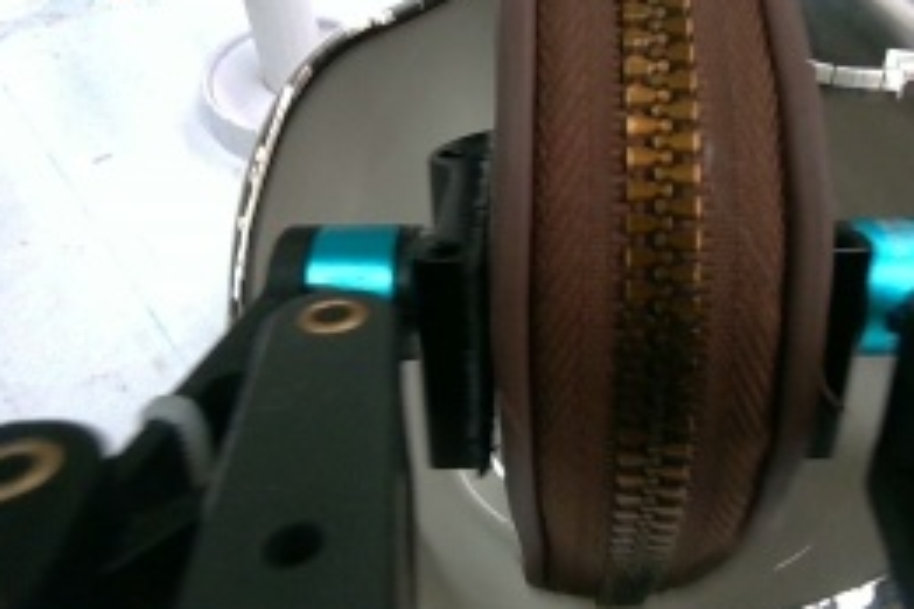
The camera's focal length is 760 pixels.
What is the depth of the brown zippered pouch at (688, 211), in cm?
7.5
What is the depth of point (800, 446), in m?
0.081
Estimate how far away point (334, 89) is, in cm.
13.7
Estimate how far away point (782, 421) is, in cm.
7.9
